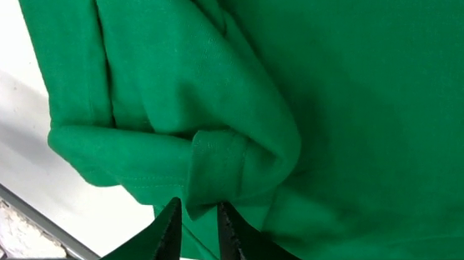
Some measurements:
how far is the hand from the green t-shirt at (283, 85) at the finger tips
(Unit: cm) approx 6.1 centimetres
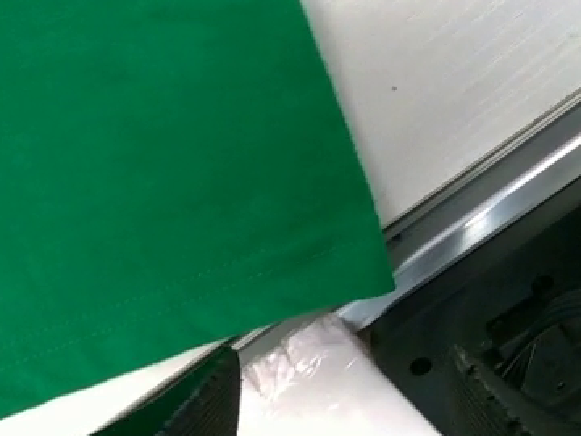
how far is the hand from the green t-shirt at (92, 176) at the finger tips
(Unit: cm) approx 7.4 centimetres
